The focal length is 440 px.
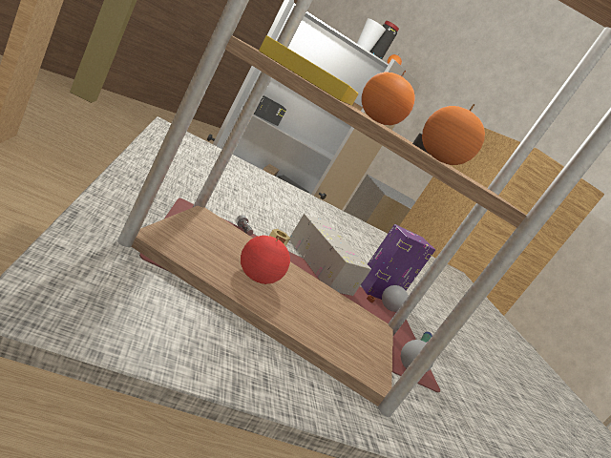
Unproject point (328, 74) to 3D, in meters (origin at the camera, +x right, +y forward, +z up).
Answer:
(0.031, 0.586, 0.204)

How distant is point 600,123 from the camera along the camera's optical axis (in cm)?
48.8

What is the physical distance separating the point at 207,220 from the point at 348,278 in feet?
0.981

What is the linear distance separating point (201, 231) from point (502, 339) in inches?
35.93

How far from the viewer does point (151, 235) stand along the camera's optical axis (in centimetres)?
66.7

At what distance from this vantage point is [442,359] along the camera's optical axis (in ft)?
2.928

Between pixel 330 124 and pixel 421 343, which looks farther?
pixel 330 124

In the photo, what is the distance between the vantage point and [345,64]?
1.963 metres

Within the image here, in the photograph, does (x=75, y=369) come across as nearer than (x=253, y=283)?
Yes

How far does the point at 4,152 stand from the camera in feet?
6.344

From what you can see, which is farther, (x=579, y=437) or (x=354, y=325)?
(x=579, y=437)

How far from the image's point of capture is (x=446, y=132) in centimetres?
55.3

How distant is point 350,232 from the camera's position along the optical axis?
4.473 feet

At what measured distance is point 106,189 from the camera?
76.4 centimetres

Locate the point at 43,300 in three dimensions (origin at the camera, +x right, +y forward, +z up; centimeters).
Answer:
(-27.9, 47.2, -7.6)

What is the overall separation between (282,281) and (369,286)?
10.93 inches

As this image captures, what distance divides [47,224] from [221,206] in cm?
102.2
